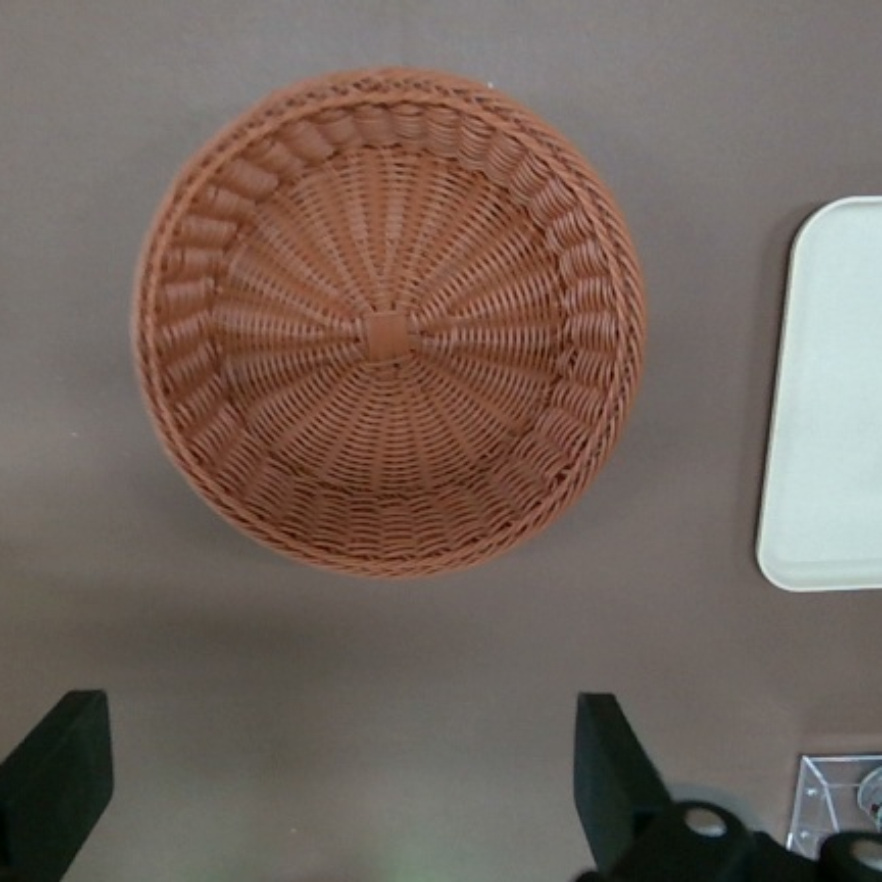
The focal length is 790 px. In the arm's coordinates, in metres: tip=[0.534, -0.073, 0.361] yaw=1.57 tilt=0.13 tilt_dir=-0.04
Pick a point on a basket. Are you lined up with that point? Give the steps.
Basket: at (390, 327)
Going straight down, the gripper lands at: (387, 371)
Gap right in the image ≈ 0.003 m
Gap up in the image ≈ 0.028 m
Image right, in the arm's axes = (cos(yaw), sin(yaw)) = (cos(1.57), sin(1.57)) = (0.001, 1.000)
Image up, in the arm's axes = (-sin(yaw), cos(yaw)) = (-1.000, 0.001)
Move = gap right × image right + gap up × image up = 0.003 × (0.001, 1.000) + 0.028 × (-1.000, 0.001) = (-0.028, 0.003) m
Target = tip + move = (0.534, -0.073) + (-0.028, 0.003) = (0.506, -0.070) m
Distance to move = √((-0.028)² + 0.003²) = 0.028 m
Lined up (within 0.02 m)? 0.028 ≥ 0.02, so no
